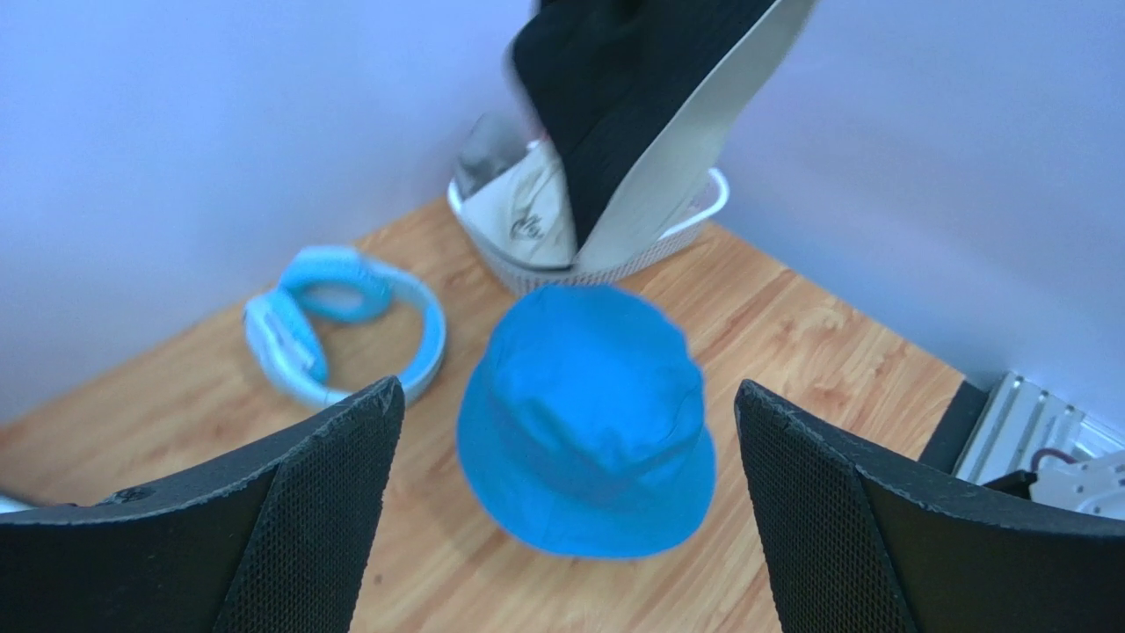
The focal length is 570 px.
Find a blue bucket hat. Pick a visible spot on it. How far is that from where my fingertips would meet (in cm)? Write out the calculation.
Where the fingertips would meet: pixel (567, 395), depth: about 14.9 cm
Blue bucket hat: pixel (584, 438), depth: about 38.7 cm
Forward = object depth - fingertip depth = 38.7 - 14.9 = 23.8 cm
Right of the fingertips: about 1.0 cm
Down from the fingertips: about 6.0 cm
Distance = sqrt(forward^2 + right^2 + down^2) = sqrt(23.8^2 + 1.0^2 + 6.0^2) = 24.6 cm
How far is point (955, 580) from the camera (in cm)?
6.5
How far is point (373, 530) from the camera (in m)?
0.131
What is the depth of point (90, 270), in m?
0.548
